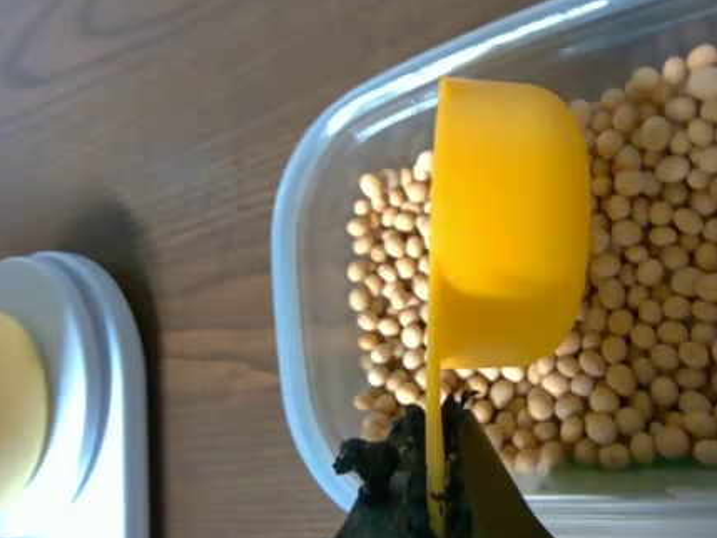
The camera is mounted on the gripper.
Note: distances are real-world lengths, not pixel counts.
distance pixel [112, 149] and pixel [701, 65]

approx 314 mm

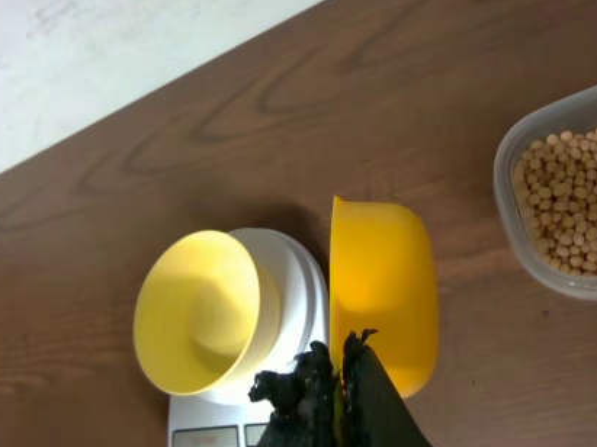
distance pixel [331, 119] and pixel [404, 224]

approx 354 mm

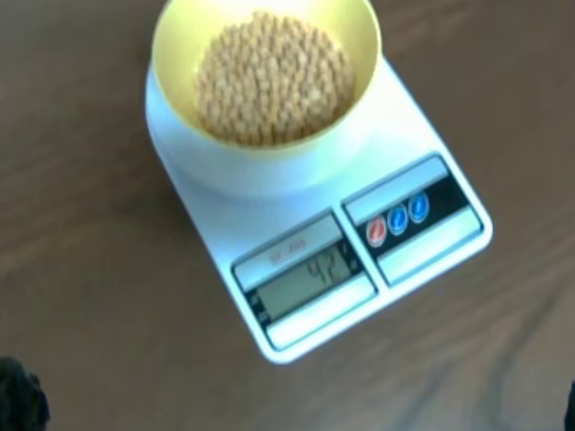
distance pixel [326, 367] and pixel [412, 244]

approx 86 mm

